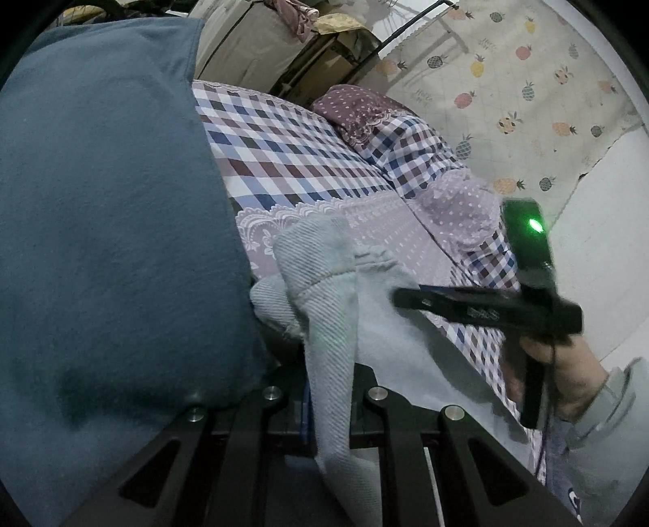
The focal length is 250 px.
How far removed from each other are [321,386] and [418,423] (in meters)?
0.035

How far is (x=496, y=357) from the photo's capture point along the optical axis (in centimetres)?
47.6

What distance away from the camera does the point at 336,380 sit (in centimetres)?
7.8

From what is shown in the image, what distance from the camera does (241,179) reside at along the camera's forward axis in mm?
204

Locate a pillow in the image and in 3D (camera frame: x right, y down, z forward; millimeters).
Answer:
[357,109], at (107, -485, 572)

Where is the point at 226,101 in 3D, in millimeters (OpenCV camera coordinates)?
(-135, -265, 278)

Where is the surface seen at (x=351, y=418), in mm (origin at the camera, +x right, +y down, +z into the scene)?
(10, 43, 72)

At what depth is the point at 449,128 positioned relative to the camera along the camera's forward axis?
2.939ft

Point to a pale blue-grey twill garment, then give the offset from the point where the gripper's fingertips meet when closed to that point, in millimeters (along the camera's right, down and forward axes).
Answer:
(324,292), offset (2, -31, -43)

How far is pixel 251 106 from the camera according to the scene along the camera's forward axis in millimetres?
325

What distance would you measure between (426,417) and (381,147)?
690mm

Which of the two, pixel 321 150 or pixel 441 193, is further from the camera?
pixel 441 193

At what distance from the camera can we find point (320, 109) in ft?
1.897

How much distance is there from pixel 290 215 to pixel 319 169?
6.69 inches

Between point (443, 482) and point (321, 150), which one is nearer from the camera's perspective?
point (443, 482)

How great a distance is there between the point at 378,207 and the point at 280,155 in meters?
0.221

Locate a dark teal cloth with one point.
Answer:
(106, 211)

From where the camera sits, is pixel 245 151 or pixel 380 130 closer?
pixel 245 151

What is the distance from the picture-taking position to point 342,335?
84 mm

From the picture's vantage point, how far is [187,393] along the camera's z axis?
0.068 metres
